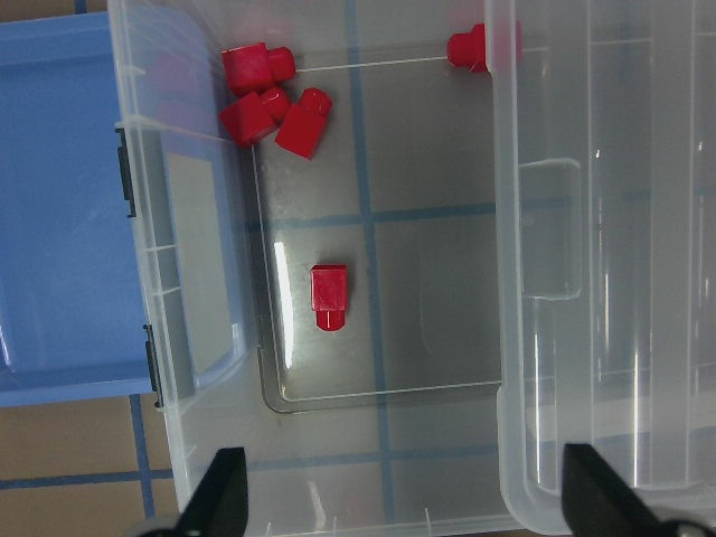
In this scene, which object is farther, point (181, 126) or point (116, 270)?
point (116, 270)

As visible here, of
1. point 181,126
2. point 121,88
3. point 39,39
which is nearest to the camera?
point 121,88

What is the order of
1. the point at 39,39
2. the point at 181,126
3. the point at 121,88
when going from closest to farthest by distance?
the point at 121,88
the point at 181,126
the point at 39,39

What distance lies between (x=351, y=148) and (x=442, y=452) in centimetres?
32.0

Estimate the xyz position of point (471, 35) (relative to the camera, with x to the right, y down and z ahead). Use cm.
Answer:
(8.9, -19.9, 44.8)

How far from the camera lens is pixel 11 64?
0.474 m

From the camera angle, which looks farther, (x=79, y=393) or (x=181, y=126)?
(x=79, y=393)

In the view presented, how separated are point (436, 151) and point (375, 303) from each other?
155mm

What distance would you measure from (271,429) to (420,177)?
11.48 inches

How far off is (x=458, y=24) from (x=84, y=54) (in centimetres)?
33.7

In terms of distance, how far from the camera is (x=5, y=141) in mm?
484

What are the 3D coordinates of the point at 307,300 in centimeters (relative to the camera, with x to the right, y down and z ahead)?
(-5.9, 3.2, 50.8)

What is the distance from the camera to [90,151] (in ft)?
1.601

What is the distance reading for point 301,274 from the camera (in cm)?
50.3

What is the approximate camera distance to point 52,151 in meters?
0.487

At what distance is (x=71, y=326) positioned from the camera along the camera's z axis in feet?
1.685

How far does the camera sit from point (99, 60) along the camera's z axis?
1.563 feet

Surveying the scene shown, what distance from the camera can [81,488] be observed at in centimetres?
54.2

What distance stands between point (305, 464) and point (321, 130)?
0.336m

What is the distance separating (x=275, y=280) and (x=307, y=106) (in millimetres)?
163

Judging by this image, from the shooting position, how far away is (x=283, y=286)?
1.656 feet

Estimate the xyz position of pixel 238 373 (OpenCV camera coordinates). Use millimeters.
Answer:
(-115, 95, 468)

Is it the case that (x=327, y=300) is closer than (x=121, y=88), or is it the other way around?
(x=121, y=88)
